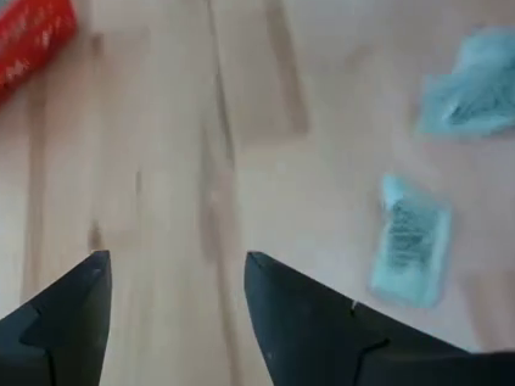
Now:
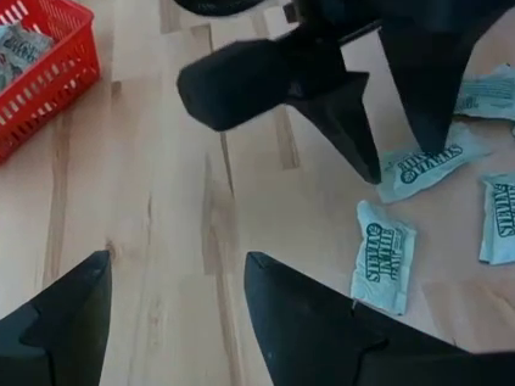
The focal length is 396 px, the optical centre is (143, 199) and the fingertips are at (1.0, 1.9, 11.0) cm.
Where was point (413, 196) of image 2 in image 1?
[448, 165]
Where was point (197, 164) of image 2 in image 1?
[192, 133]
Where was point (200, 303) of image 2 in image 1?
[198, 295]
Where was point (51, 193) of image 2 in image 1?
[28, 168]
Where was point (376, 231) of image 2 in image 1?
[404, 211]
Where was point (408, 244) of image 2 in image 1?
[442, 225]
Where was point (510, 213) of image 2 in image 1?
out of view
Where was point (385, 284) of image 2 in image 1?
[414, 272]
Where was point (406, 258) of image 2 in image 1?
[438, 243]
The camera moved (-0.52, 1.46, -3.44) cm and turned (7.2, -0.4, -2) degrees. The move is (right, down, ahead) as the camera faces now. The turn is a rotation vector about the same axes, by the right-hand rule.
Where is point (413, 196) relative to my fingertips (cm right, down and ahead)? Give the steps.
Same point in image 1: (448, 165)
Lens distortion: small
Corrected for the turn = (448, 165) rotated by (-7.2, 0.4, 2) degrees = (452, 226)
Disparity in x = 452 - 413 = 39 px
Pixels from centre = 452 - 143 = 309 px
Depth = (focal length * move right - pixels from centre * move ahead) / disparity = (396 * (-0.52) - 309 * (-3.44)) / 39 = (-205.92 - (-1062.96)) / 39 = 857.04 / 39 = 22.0 cm
Right of the camera ≈ 15.2 cm
Down from the camera ≈ -0.2 cm
From the fingertips = (right, down, depth) - fingertips = (15.2, -0.2, 22.0) - (1.0, 1.9, 11.0) = (14.2, -2.1, 11.0) cm
Between the fingers? no
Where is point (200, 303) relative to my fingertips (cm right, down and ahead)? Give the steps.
Same point in image 1: (198, 295)
Lens distortion: small
Corrected for the turn = (198, 295) rotated by (-7.2, 0.4, 2) degrees = (199, 352)
Disparity in y = 352 - 303 = 49 px
Pixels from centre = 352 - 199 = 153 px
Depth = (focal length * move down - pixels from centre * move ahead) / disparity = (396 * 1.46 - 153 * (-3.44)) / 49 = (578.16 - (-526.32)) / 49 = 1104.48 / 49 = 22.5 cm
Right of the camera = (x - centre x) * depth / focal length = (200 - 143) * 22.5 / 396 = 3.2 cm
Down from the camera = (y - centre y) * depth / focal length = (303 - 199) * 22.5 / 396 = 5.9 cm
From the fingertips = (right, down, depth) - fingertips = (3.2, 5.9, 22.5) - (1.0, 1.9, 11.0) = (2.2, 4.0, 11.5) cm
Between the fingers? no
